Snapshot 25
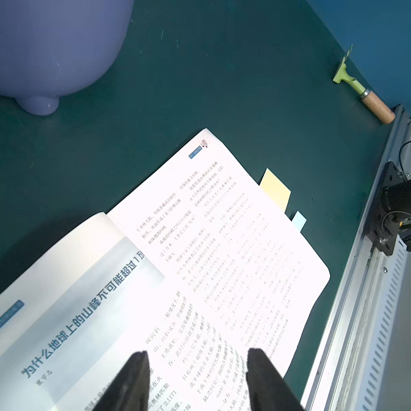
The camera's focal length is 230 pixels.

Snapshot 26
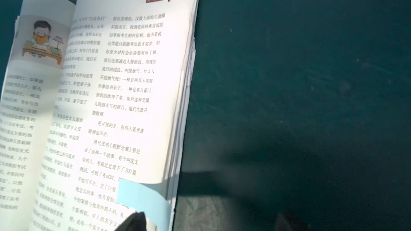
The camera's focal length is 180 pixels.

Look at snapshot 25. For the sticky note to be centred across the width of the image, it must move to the left.
